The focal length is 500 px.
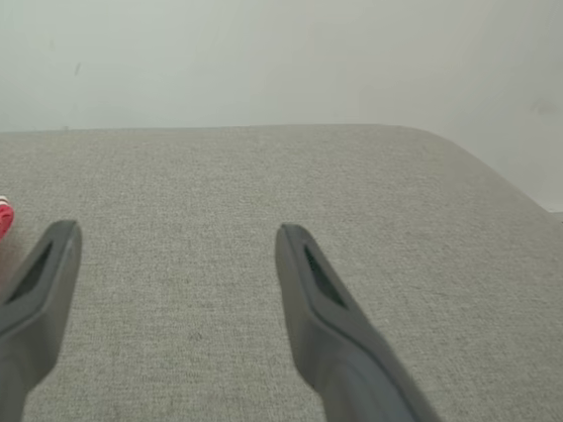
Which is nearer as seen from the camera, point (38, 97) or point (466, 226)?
point (466, 226)

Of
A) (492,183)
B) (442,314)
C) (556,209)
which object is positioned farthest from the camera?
(556,209)

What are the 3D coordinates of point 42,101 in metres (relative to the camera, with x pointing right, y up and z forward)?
(-0.354, 0.161, 0.683)

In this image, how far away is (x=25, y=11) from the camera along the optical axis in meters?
0.608

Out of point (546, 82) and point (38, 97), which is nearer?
point (38, 97)

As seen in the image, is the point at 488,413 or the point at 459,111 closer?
the point at 488,413

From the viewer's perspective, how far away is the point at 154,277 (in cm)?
27.5

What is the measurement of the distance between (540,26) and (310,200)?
627 mm

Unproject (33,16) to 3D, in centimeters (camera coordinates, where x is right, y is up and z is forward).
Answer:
(-33.7, 26.6, 61.4)

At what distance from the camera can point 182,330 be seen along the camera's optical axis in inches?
9.82

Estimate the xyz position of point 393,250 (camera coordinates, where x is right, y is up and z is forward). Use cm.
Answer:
(6.7, -2.4, 33.2)

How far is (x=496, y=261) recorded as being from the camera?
34.5 cm

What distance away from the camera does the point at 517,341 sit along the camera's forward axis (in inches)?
11.24

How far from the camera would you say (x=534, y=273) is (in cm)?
34.2

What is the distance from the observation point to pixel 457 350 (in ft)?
0.892

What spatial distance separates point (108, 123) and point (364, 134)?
41.0 centimetres

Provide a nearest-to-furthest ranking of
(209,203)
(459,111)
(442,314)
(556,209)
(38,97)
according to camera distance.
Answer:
(442,314) → (209,203) → (38,97) → (459,111) → (556,209)

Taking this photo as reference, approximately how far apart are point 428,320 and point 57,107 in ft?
2.018

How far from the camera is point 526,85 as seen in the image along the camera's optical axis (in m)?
0.861

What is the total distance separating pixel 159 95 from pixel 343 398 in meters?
0.697

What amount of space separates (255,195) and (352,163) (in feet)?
0.373

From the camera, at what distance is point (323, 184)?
399 millimetres

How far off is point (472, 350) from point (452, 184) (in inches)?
7.67
